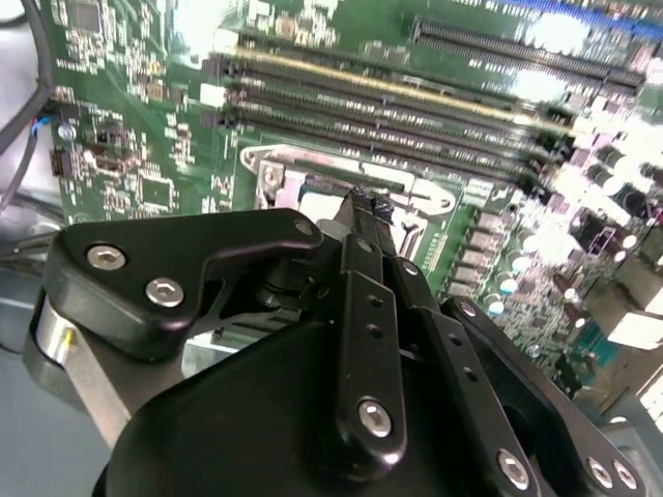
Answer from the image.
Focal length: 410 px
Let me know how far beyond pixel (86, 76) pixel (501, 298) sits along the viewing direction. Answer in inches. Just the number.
1.6
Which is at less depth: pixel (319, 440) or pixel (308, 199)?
pixel (319, 440)
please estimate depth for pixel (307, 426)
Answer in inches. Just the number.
2.6
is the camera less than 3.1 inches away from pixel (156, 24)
No.
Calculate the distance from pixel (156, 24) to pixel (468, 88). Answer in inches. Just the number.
5.1
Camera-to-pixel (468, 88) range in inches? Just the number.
6.6
